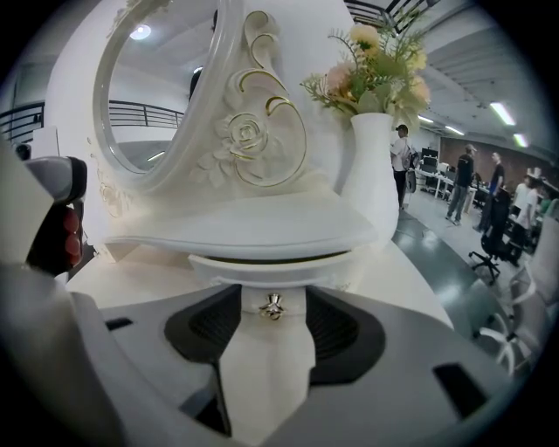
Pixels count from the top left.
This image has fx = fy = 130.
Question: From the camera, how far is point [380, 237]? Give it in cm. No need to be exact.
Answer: 17 centimetres or so.

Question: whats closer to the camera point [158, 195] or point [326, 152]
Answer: That's point [326, 152].

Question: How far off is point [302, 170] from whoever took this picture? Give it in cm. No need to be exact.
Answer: I'd say 19 centimetres.

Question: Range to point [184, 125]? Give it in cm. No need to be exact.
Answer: Maybe 16 centimetres.

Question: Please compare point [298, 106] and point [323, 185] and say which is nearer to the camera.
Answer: Point [298, 106] sits closer.

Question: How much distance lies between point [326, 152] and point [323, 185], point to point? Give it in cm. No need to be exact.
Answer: Close to 5 centimetres.

